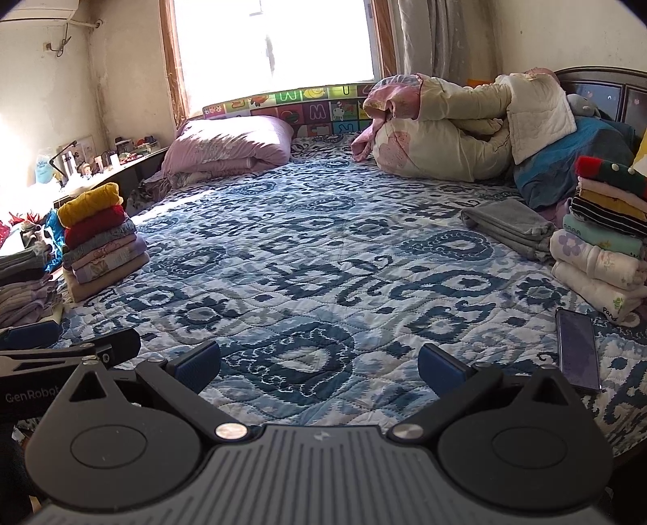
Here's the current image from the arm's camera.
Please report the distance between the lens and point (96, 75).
Approximately 58.9 inches.
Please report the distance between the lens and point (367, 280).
Approximately 20.8 inches.
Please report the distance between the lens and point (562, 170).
Approximately 24.4 inches.
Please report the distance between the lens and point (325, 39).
Approximately 59.7 inches.
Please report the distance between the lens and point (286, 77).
Approximately 65.1 inches.
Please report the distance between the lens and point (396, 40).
Approximately 54.9 inches.
